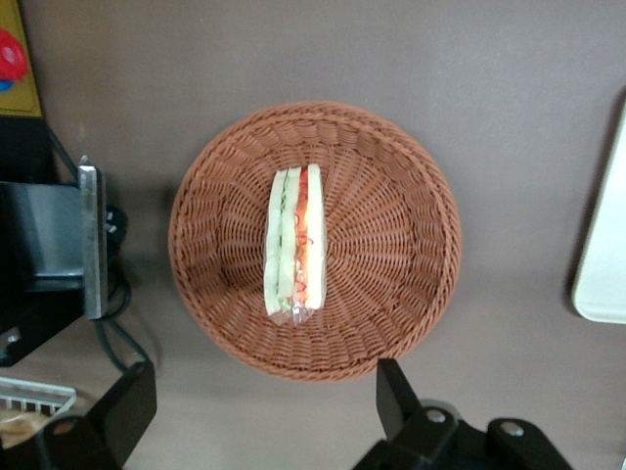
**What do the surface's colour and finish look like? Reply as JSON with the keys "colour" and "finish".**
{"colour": "grey", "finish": "plain and smooth"}

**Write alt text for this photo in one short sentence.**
A wrapped sandwich lies in a round wicker basket, seen from above with black gripper parts at the bottom edge.

**Quick one: the round reddish-brown wicker basket at 391,284 or the spot at 426,425, which is farther out from the camera?**
The round reddish-brown wicker basket at 391,284

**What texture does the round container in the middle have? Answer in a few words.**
Woven wicker

